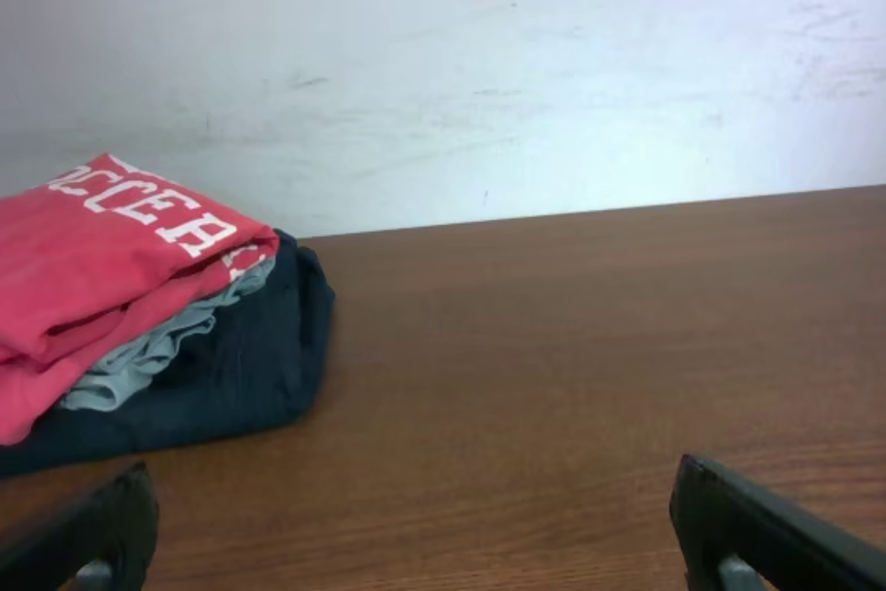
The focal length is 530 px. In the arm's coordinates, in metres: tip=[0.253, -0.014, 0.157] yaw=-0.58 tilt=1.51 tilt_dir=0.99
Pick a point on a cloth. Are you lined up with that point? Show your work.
Cloth: pixel (40, 279)
Going straight down, the gripper lands: below the image
Offset right in the image ~ -0.217 m
Offset up in the image ~ 0.198 m
Image right, in the arm's axes = (cos(yaw), sin(yaw)) = (cos(-0.58), sin(-0.58)) = (0.836, -0.548)
Image up, in the arm's axes = (-sin(yaw), cos(yaw)) = (0.548, 0.836)
Move = offset right * image right + offset up * image up = -0.217 * (0.836, -0.548) + 0.198 * (0.548, 0.836) = (-0.073, 0.284) m
Target = tip + move = (0.253, -0.014) + (-0.073, 0.284) = (0.180, 0.270) m
Length of the move = sqrt((-0.073)**2 + 0.284**2) = 0.293 m
Lined up (within 0.02 m)? 0.293 >= 0.02, so no
